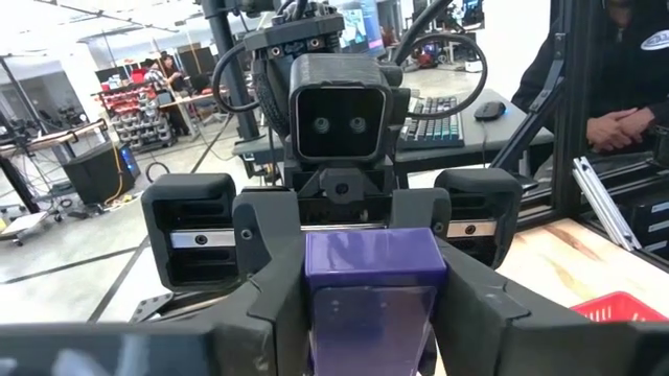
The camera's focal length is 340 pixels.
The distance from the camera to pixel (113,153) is 3.693 m.
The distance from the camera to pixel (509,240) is 0.180 m.
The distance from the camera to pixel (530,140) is 0.501 m.
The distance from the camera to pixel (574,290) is 0.428 m.
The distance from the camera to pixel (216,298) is 0.548 m.
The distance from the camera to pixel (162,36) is 4.350 m.
